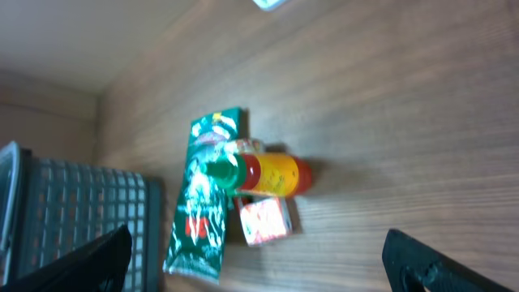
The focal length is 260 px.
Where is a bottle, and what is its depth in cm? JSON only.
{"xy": [265, 173], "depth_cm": 30.2}
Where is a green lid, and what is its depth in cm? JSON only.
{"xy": [225, 169], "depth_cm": 27.5}
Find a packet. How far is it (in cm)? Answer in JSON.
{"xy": [195, 248], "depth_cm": 43.9}
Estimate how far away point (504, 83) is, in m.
0.262
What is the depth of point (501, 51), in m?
0.267
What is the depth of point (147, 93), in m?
0.747
